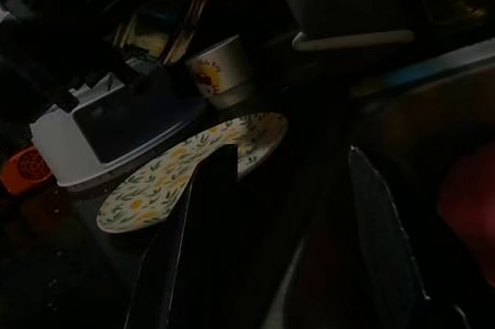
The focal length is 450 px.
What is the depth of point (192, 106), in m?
0.59
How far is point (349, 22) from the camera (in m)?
0.45
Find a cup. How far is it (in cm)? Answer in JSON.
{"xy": [222, 72], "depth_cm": 57.2}
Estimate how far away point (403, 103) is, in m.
0.43
